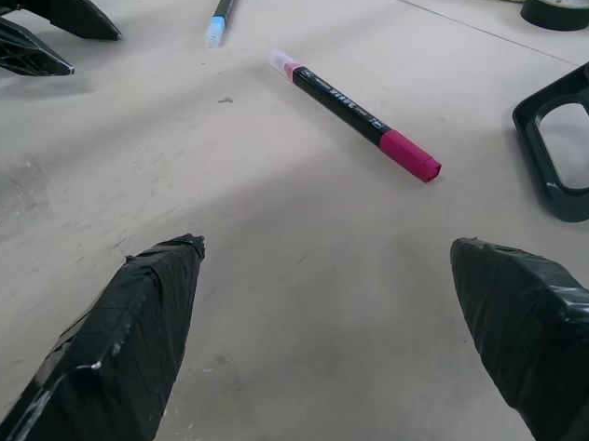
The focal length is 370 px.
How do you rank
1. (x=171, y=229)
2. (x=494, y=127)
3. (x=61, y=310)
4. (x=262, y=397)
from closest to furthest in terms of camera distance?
(x=262, y=397)
(x=61, y=310)
(x=171, y=229)
(x=494, y=127)

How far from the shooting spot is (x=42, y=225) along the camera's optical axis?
0.535 feet

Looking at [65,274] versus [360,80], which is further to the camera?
[360,80]

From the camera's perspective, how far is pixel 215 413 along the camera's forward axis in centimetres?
11.1

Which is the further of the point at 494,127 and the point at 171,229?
the point at 494,127

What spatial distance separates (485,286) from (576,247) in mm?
94

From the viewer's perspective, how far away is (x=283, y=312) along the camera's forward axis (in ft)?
0.432

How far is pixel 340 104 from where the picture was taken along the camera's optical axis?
0.685 feet

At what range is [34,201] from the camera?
0.174m

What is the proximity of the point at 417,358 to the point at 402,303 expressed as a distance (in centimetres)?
2.0

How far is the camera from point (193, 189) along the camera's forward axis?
6.95 inches

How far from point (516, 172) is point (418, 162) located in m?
0.048

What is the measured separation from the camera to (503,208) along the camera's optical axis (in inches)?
6.40

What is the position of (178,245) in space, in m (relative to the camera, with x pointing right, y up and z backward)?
(-0.029, -0.006, -0.093)

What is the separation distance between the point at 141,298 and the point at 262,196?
11.0cm

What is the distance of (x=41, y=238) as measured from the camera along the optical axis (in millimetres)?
158

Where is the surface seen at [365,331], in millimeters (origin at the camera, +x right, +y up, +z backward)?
(24, -38, -126)
